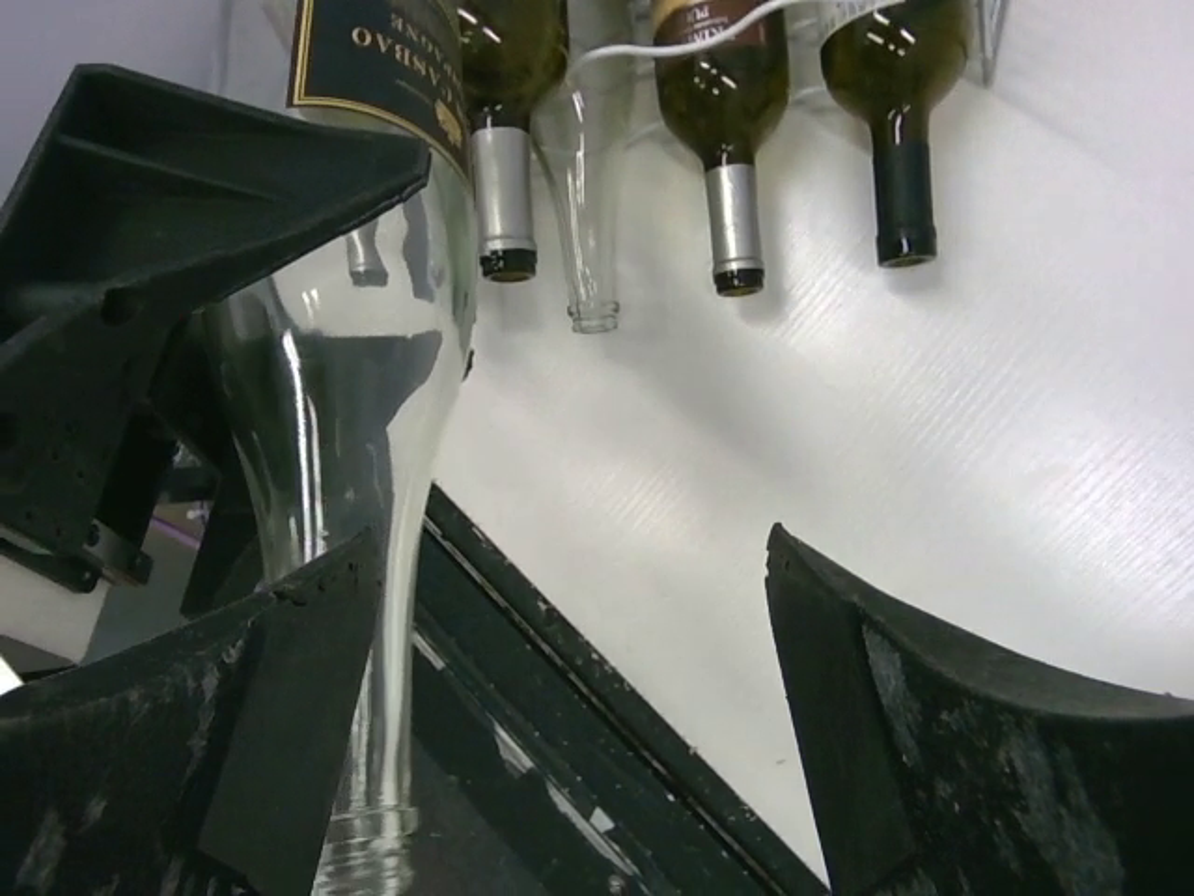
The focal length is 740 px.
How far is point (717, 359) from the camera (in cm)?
46.1
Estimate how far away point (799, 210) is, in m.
0.439
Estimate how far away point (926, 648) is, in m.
0.087
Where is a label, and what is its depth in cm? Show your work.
Location: (370, 56)
Endpoints: (290, 89), (461, 89)
Apparent span = 461 - 290 = 171 px
Real span ≈ 5.2 cm
Depth = focal length × real span / apparent span = 740 × 5.2 / 171 = 22.5 cm
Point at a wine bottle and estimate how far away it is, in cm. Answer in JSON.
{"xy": [512, 38], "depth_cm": 33.3}
